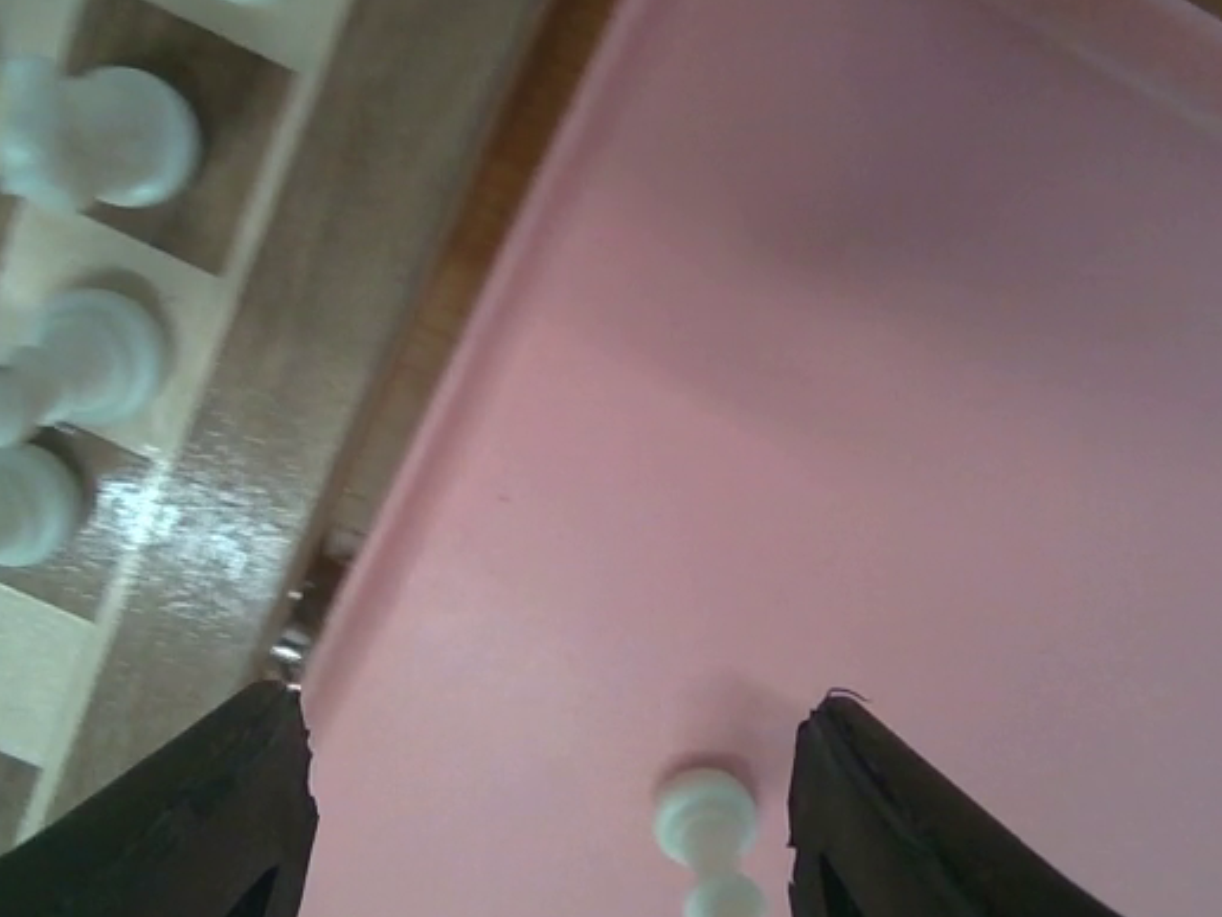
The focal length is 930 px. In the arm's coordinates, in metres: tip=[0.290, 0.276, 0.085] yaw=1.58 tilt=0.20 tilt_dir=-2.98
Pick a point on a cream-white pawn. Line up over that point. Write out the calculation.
Cream-white pawn: at (91, 368)
Where the gripper would land: (573, 507)
Error right in the picture ≈ -0.064 m
Error up in the picture ≈ 0.033 m
Picture right, in the arm's axes = (cos(yaw), sin(yaw)) = (cos(1.58), sin(1.58)) = (-0.009, 1.000)
Picture up, in the arm's axes = (-sin(yaw), cos(yaw)) = (-1.000, -0.009)
Move = error right × picture right + error up × picture up = -0.064 × (-0.009, 1.000) + 0.033 × (-1.000, -0.009) = (-0.032, -0.064) m
New position = tip + move = (0.290, 0.276) + (-0.032, -0.064) = (0.258, 0.212) m
Length of the move = √((-0.032)² + (-0.064)²) = 0.072 m
Lined up before the move (within 0.02 m)? 0.072 ≥ 0.02, so no
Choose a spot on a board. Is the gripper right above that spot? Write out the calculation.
Board: at (344, 98)
Where the gripper would land: (573, 507)
Error right in the picture ≈ -0.031 m
Error up in the picture ≈ 0.067 m
Picture right, in the arm's axes = (cos(yaw), sin(yaw)) = (cos(1.58), sin(1.58)) = (-0.009, 1.000)
Picture up, in the arm's axes = (-sin(yaw), cos(yaw)) = (-1.000, -0.009)
Move = error right × picture right + error up × picture up = -0.031 × (-0.009, 1.000) + 0.067 × (-1.000, -0.009) = (-0.067, -0.032) m
New position = tip + move = (0.290, 0.276) + (-0.067, -0.032) = (0.223, 0.244) m
Length of the move = √((-0.067)² + (-0.032)²) = 0.074 m
Lined up (within 0.02 m)? 0.074 ≥ 0.02, so no
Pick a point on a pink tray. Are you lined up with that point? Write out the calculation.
Pink tray: at (882, 370)
Where the gripper would land: (573, 507)
Error right in the picture ≈ 0.051 m
Error up in the picture ≈ 0.026 m
Picture right, in the arm's axes = (cos(yaw), sin(yaw)) = (cos(1.58), sin(1.58)) = (-0.009, 1.000)
Picture up, in the arm's axes = (-sin(yaw), cos(yaw)) = (-1.000, -0.009)
Move = error right × picture right + error up × picture up = 0.051 × (-0.009, 1.000) + 0.026 × (-1.000, -0.009) = (-0.026, 0.051) m
New position = tip + move = (0.290, 0.276) + (-0.026, 0.051) = (0.264, 0.327) m
Length of the move = √((-0.026)² + 0.051²) = 0.057 m
Lined up (within 0.02 m)? 0.057 ≥ 0.02, so no
